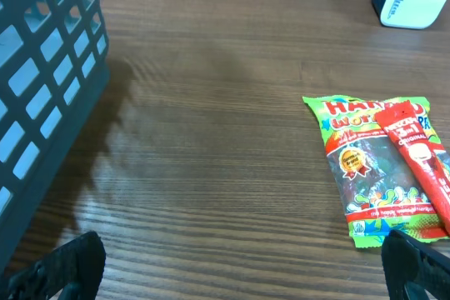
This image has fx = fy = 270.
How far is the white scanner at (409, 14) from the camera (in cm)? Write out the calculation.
Actual size: about 8.7 cm
Edges: (378, 14), (437, 14)
Size in pixels = 437 - 378 = 59 px
Distance from the camera = focal length * actual size / size in pixels = 270 * 8.7 / 59 = 39.8 cm
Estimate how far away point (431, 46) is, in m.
0.407
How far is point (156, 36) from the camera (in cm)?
37.8
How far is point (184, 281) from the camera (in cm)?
20.1
